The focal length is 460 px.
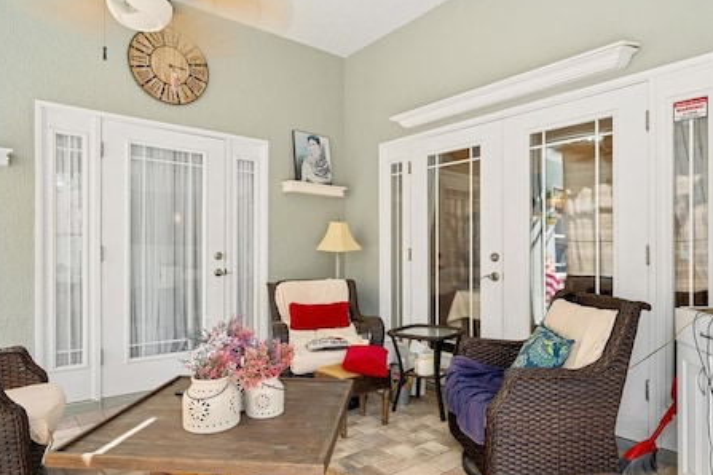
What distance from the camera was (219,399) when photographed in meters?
1.72

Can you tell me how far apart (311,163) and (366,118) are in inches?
27.7

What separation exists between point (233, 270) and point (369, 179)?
158 centimetres

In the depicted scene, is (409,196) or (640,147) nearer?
(640,147)

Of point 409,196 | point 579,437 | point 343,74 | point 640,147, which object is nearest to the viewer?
point 579,437

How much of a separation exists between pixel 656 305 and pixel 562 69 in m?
1.56

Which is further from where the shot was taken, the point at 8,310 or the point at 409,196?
the point at 409,196

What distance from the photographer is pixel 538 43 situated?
3.29 m

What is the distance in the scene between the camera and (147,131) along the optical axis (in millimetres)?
3799

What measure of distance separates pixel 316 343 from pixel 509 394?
1624 mm

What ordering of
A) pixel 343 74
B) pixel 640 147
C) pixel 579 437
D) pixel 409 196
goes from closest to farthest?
pixel 579 437 → pixel 640 147 → pixel 409 196 → pixel 343 74

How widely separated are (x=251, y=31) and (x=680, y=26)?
3.34 metres

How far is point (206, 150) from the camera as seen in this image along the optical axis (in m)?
4.09

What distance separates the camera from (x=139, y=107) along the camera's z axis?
3764 mm

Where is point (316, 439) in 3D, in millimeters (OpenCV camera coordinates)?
(-145, 740, 1643)

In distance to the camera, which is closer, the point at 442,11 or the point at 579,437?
the point at 579,437

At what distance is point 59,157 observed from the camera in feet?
11.3

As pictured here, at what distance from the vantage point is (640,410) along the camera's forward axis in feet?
8.66

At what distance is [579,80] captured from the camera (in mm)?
3023

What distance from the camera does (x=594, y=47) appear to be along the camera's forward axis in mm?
2986

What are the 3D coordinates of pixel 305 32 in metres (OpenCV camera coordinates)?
(-0.47, -1.90, 4.49)

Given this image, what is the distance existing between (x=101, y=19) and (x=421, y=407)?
12.3 ft

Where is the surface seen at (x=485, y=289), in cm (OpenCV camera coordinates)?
(100, 41, 354)
